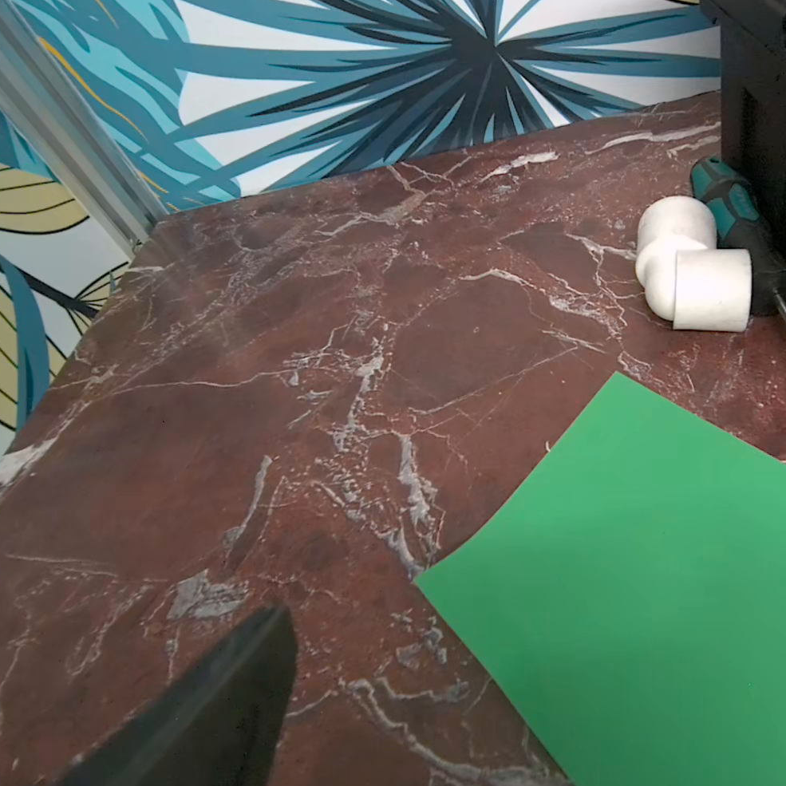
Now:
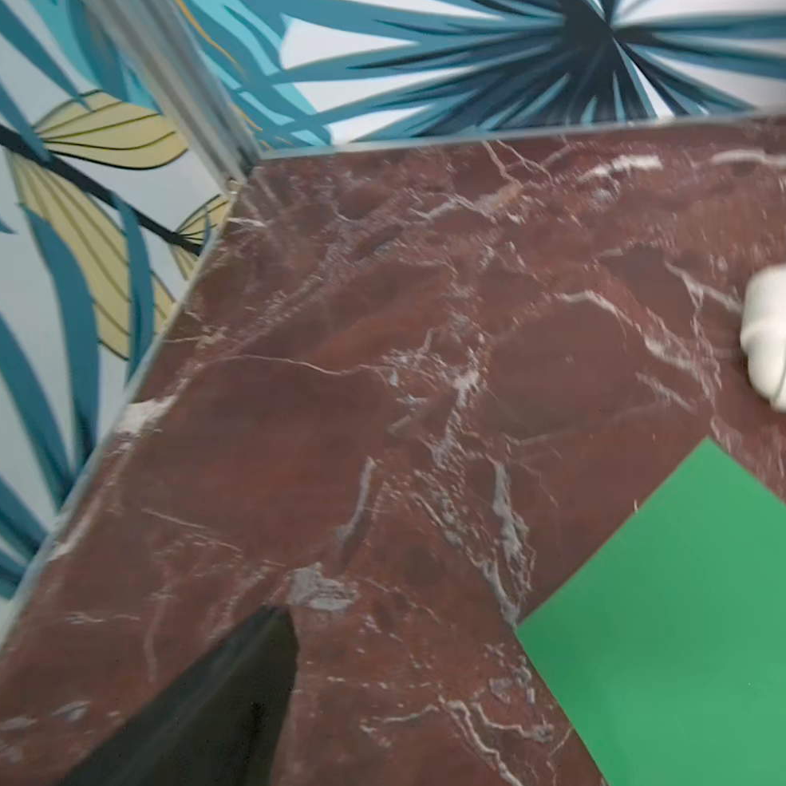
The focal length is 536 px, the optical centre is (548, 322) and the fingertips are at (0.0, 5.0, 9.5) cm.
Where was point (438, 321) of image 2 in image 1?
[342, 320]
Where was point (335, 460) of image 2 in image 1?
[229, 465]
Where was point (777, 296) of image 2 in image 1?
[661, 221]
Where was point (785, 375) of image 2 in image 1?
[676, 288]
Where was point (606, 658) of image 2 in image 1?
[524, 598]
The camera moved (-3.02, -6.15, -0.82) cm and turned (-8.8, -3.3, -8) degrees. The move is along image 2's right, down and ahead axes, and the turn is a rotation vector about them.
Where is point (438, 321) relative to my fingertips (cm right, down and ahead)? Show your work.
Same point in image 1: (342, 320)
Lens distortion: small
With the camera's turn undone = (342, 320) rotated by (8.8, 3.3, 8) degrees = (382, 211)
Shift in y = 211 - 321 = -110 px
Pixels from centre = 211 - 322 = -111 px
Depth = (focal length * move down - pixels from centre * move ahead) / shift = (536 * (-6.15) - (-111) * (-0.82)) / (-110) = (-3296.4 - 91.02) / (-110) = -3387.42 / (-110) = 30.8 cm
Right of the camera = (x - centre x) * depth / focal length = (438 - 548) * 30.8 / 536 = -6.3 cm
Down from the camera = (y - centre y) * depth / focal length = (321 - 322) * 30.8 / 536 = -0.1 cm
From the fingertips = (right, down, depth) - fingertips = (-6.3, -0.1, 30.8) - (0.0, 5.0, 9.5) = (-6.3, -5.1, 21.3) cm
If I closed now, would that point be between the fingertips? no
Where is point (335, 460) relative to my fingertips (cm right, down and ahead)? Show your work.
Same point in image 1: (229, 465)
Lens distortion: small
With the camera's turn undone = (229, 465) rotated by (8.8, 3.3, 8) degrees = (266, 336)
Shift in y = 336 - 460 = -124 px
Pixels from centre = 336 - 322 = 14 px
Depth = (focal length * move down - pixels from centre * move ahead) / shift = (536 * (-6.15) - 14 * (-0.82)) / (-124) = (-3296.4 - (-11.48)) / (-124) = -3284.92 / (-124) = 26.5 cm
Right of the camera ~ -10.5 cm
Down from the camera ~ 6.4 cm
From the fingertips = (right, down, depth) - fingertips = (-10.5, 6.4, 26.5) - (0.0, 5.0, 9.5) = (-10.5, 1.4, 17.0) cm
If I closed now, would that point be between the fingertips? no
